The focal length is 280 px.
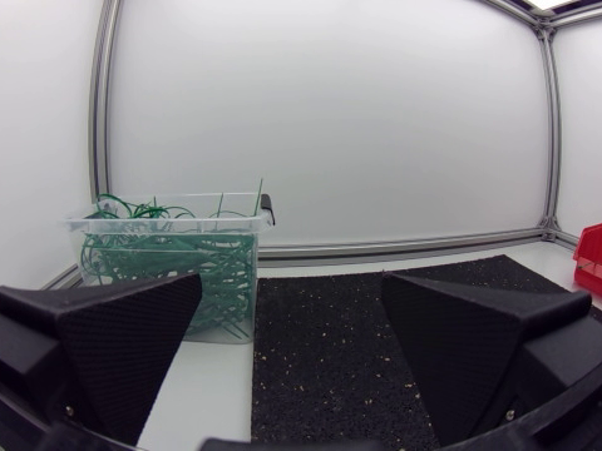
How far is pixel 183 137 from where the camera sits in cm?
55.9

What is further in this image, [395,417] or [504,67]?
[504,67]

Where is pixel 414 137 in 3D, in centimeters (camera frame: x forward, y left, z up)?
(62.2, -27.5, 20.8)

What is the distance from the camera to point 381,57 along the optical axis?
0.56 m

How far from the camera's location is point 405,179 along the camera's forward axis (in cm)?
64.7

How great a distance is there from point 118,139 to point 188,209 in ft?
1.01

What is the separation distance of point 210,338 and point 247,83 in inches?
19.61

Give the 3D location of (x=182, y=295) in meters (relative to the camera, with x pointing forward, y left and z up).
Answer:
(0.097, 0.043, -0.026)

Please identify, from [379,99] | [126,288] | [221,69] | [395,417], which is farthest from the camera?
[379,99]

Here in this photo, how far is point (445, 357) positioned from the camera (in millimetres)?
67

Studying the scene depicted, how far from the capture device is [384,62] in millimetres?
565

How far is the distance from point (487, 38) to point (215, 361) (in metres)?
1.00

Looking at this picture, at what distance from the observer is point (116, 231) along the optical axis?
27.0cm

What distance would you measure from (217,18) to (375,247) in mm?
639

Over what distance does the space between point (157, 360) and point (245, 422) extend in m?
0.20

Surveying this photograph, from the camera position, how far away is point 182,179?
0.58 metres

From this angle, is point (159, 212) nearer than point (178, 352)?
No

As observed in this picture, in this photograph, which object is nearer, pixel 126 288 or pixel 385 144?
pixel 126 288

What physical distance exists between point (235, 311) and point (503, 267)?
572 millimetres

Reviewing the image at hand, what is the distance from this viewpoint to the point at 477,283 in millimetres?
466

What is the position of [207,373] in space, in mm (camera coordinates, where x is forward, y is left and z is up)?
(285, 105, -174)

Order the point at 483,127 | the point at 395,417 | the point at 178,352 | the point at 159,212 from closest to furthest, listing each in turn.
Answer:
1. the point at 395,417
2. the point at 178,352
3. the point at 159,212
4. the point at 483,127

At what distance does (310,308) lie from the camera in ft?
1.38
